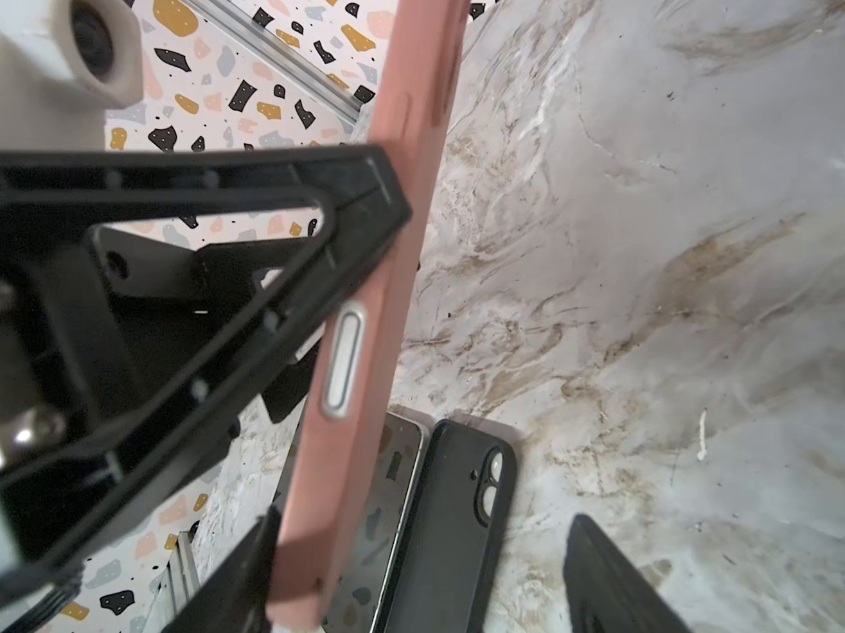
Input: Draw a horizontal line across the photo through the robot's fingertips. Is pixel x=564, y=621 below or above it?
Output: below
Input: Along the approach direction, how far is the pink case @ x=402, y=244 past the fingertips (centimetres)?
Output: roughly 1.8 centimetres
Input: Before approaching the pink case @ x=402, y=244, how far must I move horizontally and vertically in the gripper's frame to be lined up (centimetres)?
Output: 0.3 centimetres to the left, 5.7 centimetres up
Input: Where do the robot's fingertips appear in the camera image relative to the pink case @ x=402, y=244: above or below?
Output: below
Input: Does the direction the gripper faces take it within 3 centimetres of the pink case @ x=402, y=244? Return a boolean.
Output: false
